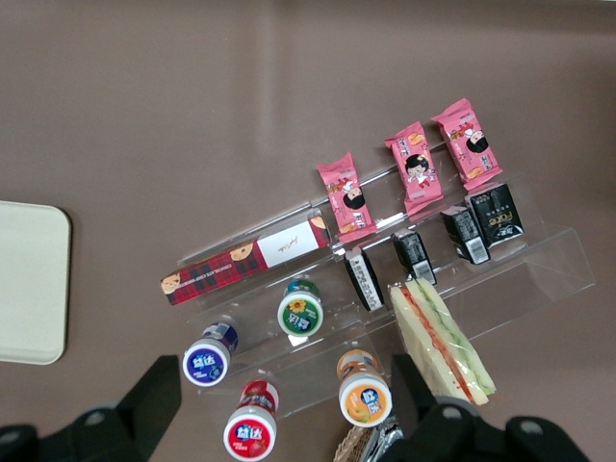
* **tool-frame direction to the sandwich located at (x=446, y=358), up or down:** down
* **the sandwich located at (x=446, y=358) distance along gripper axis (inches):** 8.8
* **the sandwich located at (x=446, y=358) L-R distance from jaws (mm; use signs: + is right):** +150
